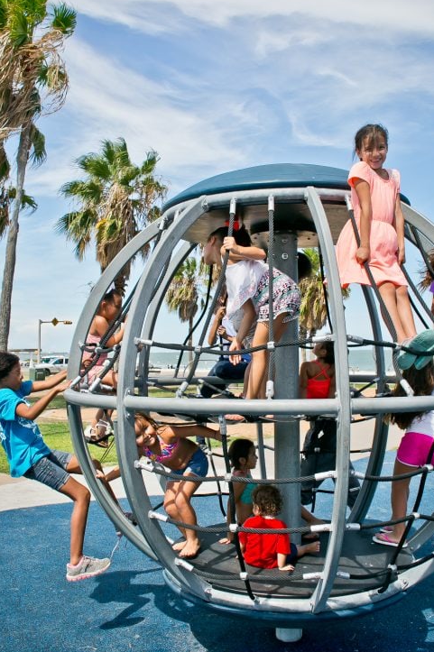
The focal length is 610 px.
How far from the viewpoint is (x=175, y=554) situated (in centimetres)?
329

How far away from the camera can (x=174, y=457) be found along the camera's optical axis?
4470mm

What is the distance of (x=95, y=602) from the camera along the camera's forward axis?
14.5 feet

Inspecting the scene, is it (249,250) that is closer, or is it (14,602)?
(249,250)

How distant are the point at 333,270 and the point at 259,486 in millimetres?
1701

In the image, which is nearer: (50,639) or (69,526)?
(50,639)

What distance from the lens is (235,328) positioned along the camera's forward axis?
385 cm

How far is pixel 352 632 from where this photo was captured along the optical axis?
388 centimetres

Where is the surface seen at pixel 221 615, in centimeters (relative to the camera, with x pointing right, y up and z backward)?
(2, -150, -320)

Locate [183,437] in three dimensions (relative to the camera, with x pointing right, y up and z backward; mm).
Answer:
(-236, -796, -4388)

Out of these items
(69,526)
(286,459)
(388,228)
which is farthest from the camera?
(69,526)

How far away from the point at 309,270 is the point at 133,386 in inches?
72.8

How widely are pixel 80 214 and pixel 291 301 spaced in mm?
14572

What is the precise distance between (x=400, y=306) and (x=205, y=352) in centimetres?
107

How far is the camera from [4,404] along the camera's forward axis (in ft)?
13.9

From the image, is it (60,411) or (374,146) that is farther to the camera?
(60,411)

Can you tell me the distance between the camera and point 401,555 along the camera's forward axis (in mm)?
3853

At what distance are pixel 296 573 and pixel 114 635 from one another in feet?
4.08

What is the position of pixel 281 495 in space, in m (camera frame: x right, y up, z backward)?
(0.41, -1.09, -3.96)

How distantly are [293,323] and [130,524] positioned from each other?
1553 mm

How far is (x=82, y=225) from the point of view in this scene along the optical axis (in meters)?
17.2

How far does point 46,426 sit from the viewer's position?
13.9 metres

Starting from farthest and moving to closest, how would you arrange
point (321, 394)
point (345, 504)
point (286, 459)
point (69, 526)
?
point (69, 526) > point (321, 394) > point (286, 459) > point (345, 504)
